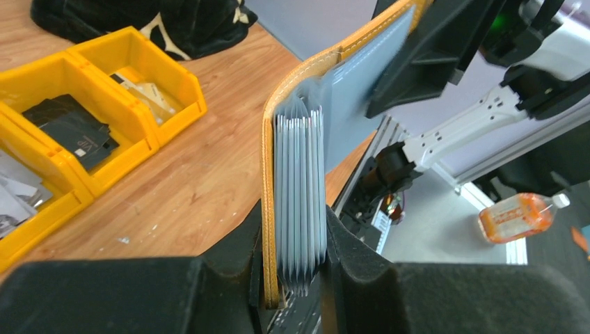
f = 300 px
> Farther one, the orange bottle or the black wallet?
orange bottle
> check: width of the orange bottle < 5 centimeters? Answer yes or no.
No.
